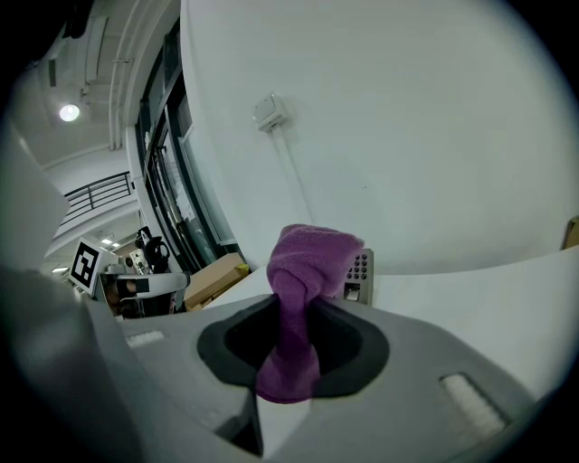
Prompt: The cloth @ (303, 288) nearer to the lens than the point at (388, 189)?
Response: Yes

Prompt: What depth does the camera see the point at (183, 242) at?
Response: 194.0 cm

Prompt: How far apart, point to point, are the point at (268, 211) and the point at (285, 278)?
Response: 40.1 cm

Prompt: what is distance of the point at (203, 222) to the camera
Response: 133.7 cm

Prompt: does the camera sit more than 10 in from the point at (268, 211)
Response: Yes

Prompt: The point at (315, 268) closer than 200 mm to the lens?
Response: Yes

